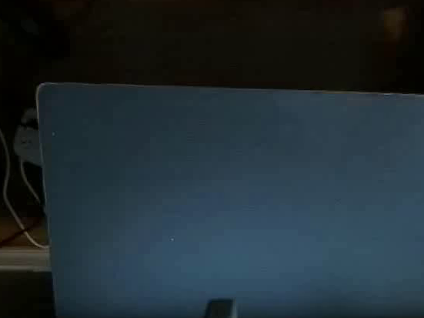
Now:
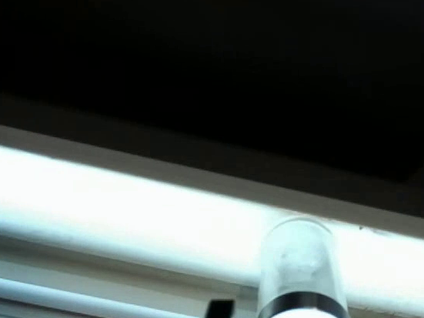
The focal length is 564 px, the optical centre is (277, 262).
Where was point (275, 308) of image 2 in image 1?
out of view
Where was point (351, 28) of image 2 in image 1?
out of view
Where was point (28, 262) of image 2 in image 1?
out of view
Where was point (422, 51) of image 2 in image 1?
out of view
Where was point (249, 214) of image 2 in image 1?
out of view
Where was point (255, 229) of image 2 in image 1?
out of view
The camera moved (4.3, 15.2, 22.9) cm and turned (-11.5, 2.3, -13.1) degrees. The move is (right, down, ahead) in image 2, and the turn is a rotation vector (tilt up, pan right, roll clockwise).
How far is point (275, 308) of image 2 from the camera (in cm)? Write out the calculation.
Match in image 1: out of view, so can't triangulate
Depth ≈ 24.0 cm
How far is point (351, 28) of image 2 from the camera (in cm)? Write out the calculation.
Match in image 1: out of view, so can't triangulate
Depth ≈ 44.3 cm
